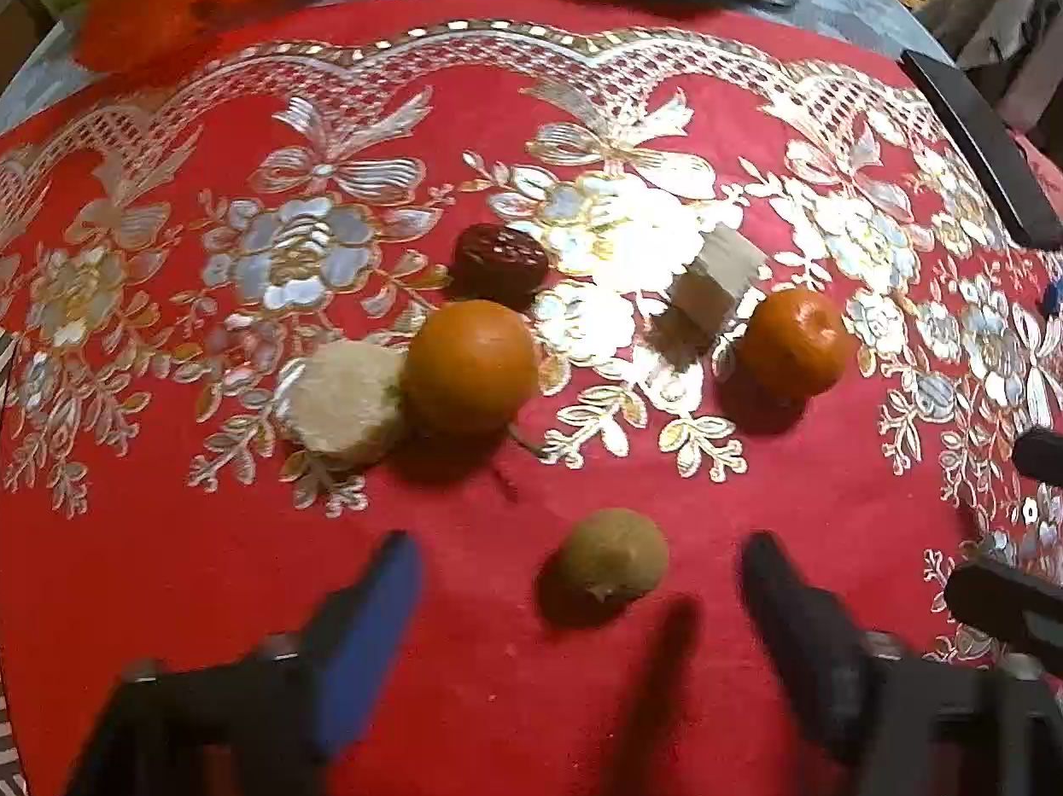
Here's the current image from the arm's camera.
Can you measure the small tan round fruit at (605,564) to the dark red wrinkled date at (501,263)?
(a) 3.4 inches (b) 5.0 inches
a
Length of the straight line joining the smooth orange mandarin at (471,365) and the white cut chunk at (715,287)?
(a) 2.7 inches (b) 4.4 inches (c) 7.2 inches
a
How far away does the smooth orange mandarin at (471,365) sit from the point where this was shot?
(a) 3.0 inches (b) 1.3 inches (c) 4.5 inches (d) 1.9 inches
c
Please identify which of the dark red wrinkled date at (501,263) and the small tan round fruit at (605,564) is nearest the camera.
(a) the dark red wrinkled date (b) the small tan round fruit
b
What is the depth value of the white cut chunk at (715,287)?
(a) 5.4 inches (b) 8.2 inches (c) 12.3 inches
a
The white cut chunk at (715,287) — how wide is it in reality? Use inches.
0.7 inches
